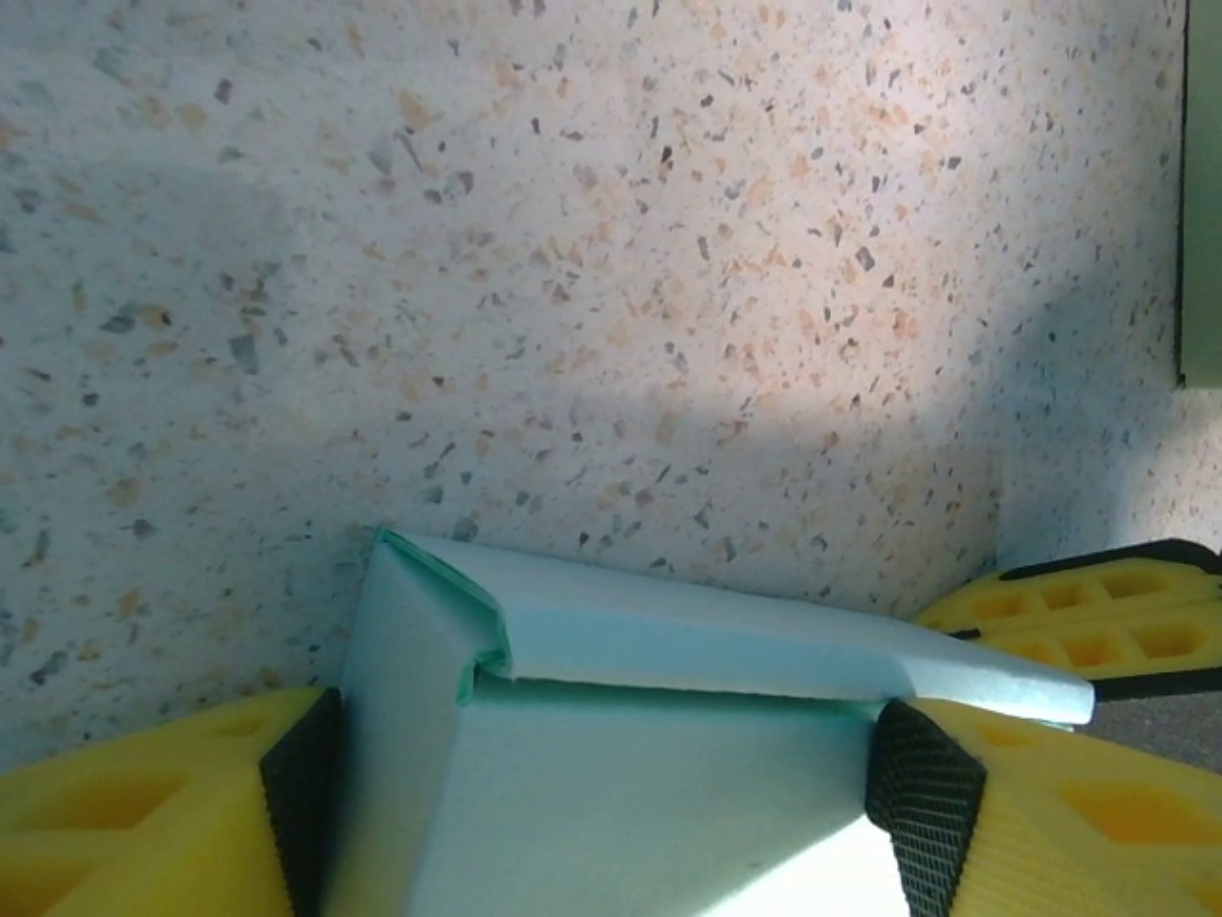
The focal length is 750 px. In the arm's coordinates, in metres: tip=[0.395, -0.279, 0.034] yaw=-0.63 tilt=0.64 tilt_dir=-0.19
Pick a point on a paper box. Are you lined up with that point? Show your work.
Paper box: pixel (583, 740)
Spot straight below the gripper: (621, 730)
Error right in the image: about -0.013 m
Error up in the image: about 0.011 m
Image right, in the arm's axes = (cos(yaw), sin(yaw)) = (cos(-0.63), sin(-0.63)) = (0.808, -0.589)
Image up, in the arm's axes = (-sin(yaw), cos(yaw)) = (0.589, 0.808)
Move = error right * image right + error up * image up = -0.013 * (0.808, -0.589) + 0.011 * (0.589, 0.808) = (-0.004, 0.017) m
Target = tip + move = (0.395, -0.279) + (-0.004, 0.017) = (0.391, -0.262) m
Distance to move = sqrt((-0.004)^2 + 0.017^2) = 0.017 m
Lined up (within 0.02 m)? 0.017 < 0.02, so yes
